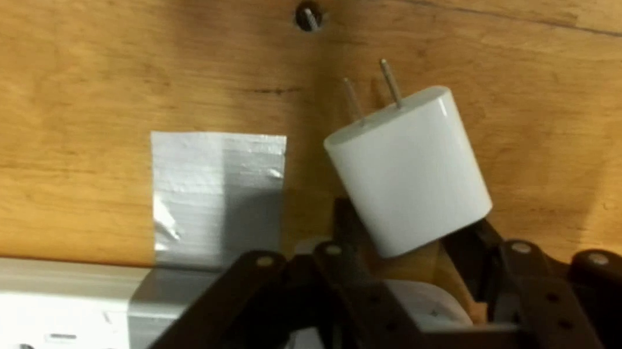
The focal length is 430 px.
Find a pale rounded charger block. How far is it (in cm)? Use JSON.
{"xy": [401, 155], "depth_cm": 13.1}
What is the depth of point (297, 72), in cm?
14.8
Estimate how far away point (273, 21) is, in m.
0.14
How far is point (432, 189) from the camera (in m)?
0.14
